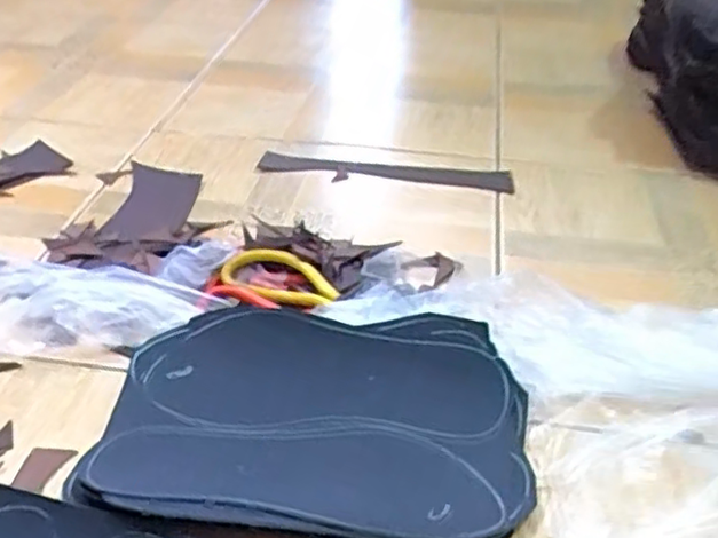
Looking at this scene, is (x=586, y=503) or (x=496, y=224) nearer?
(x=586, y=503)

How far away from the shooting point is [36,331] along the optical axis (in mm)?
573

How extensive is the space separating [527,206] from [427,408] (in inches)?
12.28

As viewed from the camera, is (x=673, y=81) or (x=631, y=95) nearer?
(x=673, y=81)

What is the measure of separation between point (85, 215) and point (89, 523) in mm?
375

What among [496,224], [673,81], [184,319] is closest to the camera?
[184,319]

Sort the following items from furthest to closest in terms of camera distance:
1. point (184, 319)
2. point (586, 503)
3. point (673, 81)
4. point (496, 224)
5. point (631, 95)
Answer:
1. point (631, 95)
2. point (673, 81)
3. point (496, 224)
4. point (184, 319)
5. point (586, 503)

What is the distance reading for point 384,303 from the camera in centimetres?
56.1

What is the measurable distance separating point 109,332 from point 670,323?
407 millimetres

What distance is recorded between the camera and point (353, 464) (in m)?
0.471

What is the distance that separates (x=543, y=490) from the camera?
18.65 inches

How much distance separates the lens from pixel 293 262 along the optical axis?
620mm

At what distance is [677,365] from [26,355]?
1.519 ft

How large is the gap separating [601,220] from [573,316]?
0.696 feet

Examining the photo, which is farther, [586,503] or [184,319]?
[184,319]

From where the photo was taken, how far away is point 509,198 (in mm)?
760

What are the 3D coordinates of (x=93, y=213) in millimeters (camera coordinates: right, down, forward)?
(-253, -53, 717)

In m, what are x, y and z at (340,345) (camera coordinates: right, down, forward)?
(-0.013, 0.054, 0.542)

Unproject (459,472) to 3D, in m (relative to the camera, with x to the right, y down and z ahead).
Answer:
(0.061, 0.124, 0.465)

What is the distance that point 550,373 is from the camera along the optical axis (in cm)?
52.7

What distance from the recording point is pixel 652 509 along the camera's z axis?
0.450m

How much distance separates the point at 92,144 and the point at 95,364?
0.387 metres

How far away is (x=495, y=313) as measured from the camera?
547 millimetres
